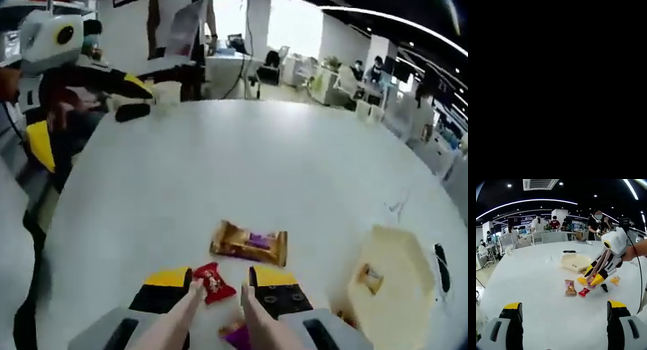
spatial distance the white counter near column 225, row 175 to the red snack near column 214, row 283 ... 0.168 m
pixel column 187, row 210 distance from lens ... 0.230 m
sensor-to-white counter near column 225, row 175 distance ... 0.288 m
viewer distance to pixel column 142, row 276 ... 0.156 m
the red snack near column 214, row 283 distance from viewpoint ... 0.153 m
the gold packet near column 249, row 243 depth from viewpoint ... 0.183 m
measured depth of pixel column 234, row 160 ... 0.320 m
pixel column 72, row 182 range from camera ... 0.237 m
